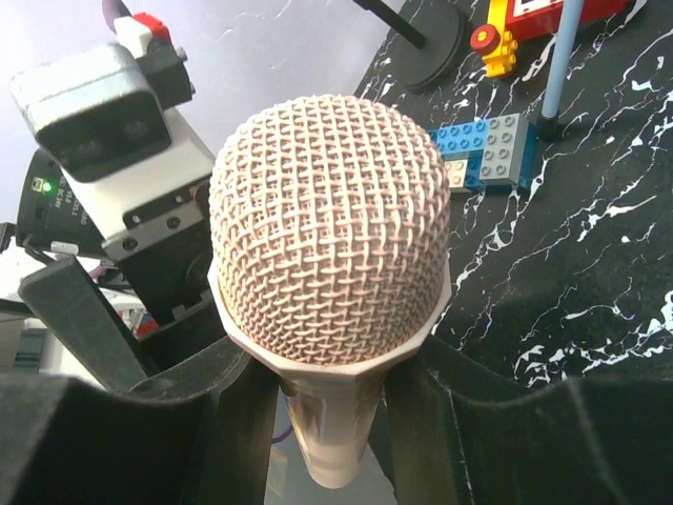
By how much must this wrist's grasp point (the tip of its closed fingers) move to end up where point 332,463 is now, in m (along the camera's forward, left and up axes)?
(0.004, 0.000, -0.057)

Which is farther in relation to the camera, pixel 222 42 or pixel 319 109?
pixel 222 42

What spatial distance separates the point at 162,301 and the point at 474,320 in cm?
32.4

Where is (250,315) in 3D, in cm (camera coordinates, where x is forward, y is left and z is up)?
(7.7, 1.6, -1.1)

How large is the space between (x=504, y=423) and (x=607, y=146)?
1.300 ft

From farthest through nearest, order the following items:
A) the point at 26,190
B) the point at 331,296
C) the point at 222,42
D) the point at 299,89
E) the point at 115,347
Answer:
1. the point at 299,89
2. the point at 222,42
3. the point at 26,190
4. the point at 115,347
5. the point at 331,296

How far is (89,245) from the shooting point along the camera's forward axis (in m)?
0.23

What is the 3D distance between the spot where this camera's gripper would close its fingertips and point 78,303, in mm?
97

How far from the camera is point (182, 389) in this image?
0.07 metres

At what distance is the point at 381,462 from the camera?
48.2cm

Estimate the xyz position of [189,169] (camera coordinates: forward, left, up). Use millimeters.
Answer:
(183, 66, 39)

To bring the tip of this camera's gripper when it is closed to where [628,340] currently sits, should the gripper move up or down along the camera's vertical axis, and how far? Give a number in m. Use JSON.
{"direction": "down", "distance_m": 0.045}

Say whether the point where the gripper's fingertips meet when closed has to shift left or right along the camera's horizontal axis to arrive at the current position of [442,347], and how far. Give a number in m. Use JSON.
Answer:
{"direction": "right", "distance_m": 0.026}

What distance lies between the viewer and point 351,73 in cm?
69.2

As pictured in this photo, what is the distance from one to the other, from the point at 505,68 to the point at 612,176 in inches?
6.28

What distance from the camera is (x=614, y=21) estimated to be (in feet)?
1.22

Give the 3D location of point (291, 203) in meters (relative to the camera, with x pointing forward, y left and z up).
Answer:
(0.067, 0.007, 0.009)

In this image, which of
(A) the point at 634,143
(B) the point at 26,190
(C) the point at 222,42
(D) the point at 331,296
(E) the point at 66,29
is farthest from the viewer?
(C) the point at 222,42

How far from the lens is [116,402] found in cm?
4.0

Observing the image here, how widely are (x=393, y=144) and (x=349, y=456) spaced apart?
0.12 meters

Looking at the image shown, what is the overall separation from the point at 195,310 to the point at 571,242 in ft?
1.07

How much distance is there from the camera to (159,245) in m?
0.18

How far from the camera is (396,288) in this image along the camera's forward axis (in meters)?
0.07

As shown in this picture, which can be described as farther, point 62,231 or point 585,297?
point 585,297

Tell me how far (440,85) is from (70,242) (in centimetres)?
46.4

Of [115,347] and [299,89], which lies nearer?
[115,347]

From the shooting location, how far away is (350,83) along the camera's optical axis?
2.262ft
